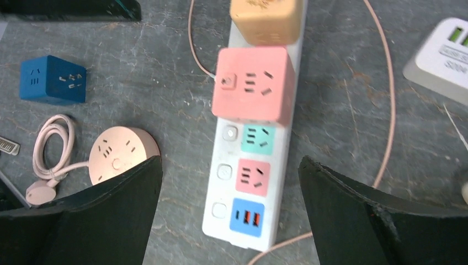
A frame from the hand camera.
Does the pink cube plug at (250, 83) sit on the left-hand side of the gripper in this picture?
No.

Along the gripper's forward direction, how far do the fingertips have left to the long white power strip at (232, 183)?
About 0.038 metres, forward only.

Please estimate how far the pink cube plug at (250, 83) lies ahead of the gripper tips along its pointing axis.
Close to 0.072 metres.

